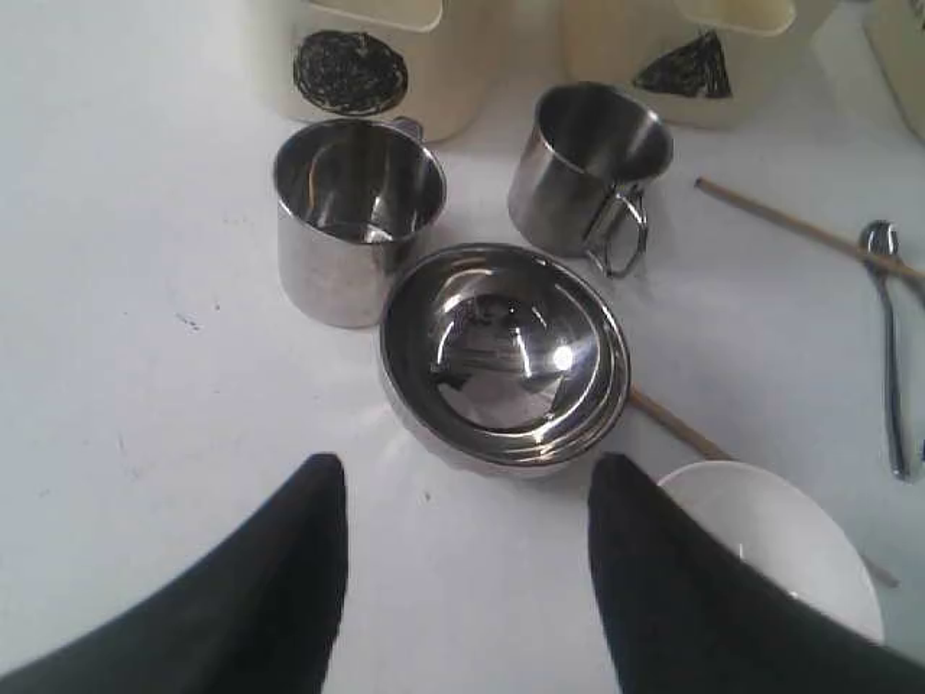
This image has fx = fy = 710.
The steel bowl at (505, 354) has a width of 11.4 cm.
